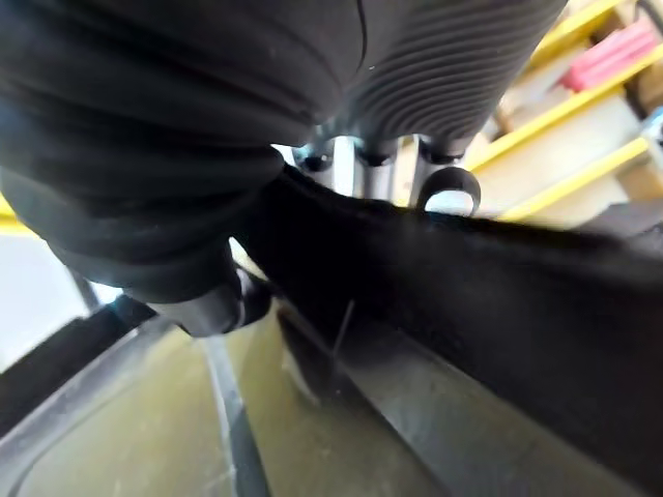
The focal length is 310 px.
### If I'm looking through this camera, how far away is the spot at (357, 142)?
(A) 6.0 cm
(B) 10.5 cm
B

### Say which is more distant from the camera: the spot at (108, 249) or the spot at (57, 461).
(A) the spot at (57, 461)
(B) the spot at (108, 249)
A

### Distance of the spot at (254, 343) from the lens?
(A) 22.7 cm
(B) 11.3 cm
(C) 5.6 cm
B

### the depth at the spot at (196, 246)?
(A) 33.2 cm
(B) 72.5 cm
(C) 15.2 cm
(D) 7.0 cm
D

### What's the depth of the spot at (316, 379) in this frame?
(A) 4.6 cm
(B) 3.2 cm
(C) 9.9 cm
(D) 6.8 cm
C

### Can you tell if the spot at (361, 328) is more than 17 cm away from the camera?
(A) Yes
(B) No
B

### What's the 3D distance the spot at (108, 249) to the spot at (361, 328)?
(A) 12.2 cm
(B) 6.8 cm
B

